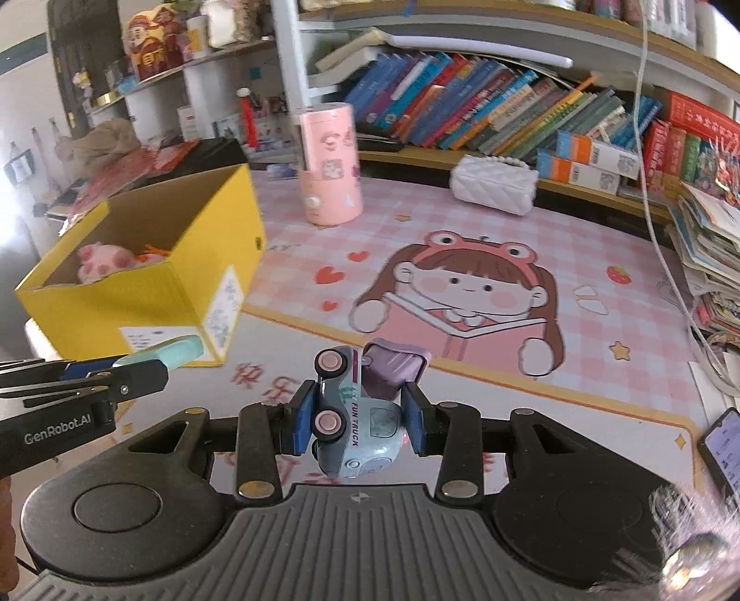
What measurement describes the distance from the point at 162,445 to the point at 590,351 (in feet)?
1.094

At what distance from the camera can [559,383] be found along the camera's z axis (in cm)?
25.1

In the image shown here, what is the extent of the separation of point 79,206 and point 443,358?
1.036 metres

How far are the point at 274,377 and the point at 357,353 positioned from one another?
16.8 centimetres

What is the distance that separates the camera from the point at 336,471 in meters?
0.120

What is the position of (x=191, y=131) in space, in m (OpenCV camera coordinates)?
(-0.509, -0.536, 0.867)

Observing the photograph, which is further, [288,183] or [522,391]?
[288,183]

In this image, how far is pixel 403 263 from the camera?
0.394 meters

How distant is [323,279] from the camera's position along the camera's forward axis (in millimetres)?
385

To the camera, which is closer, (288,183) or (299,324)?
(299,324)

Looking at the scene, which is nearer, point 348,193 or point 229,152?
point 348,193

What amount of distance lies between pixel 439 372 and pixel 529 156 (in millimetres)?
462

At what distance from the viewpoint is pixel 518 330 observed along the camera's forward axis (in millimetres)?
301

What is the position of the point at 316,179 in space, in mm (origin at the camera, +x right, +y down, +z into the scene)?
(-55, -169, 431)

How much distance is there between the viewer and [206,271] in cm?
28.2

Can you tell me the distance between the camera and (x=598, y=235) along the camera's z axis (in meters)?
0.418

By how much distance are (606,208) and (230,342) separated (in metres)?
0.585

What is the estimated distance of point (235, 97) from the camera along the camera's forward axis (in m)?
0.867

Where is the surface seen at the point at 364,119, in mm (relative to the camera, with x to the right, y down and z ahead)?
(12, -380, 626)

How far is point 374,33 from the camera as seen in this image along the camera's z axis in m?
0.488

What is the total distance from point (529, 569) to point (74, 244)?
1.655 feet

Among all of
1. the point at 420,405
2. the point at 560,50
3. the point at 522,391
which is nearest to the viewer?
the point at 420,405

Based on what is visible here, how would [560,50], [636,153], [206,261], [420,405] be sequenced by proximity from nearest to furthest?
1. [420,405]
2. [206,261]
3. [636,153]
4. [560,50]
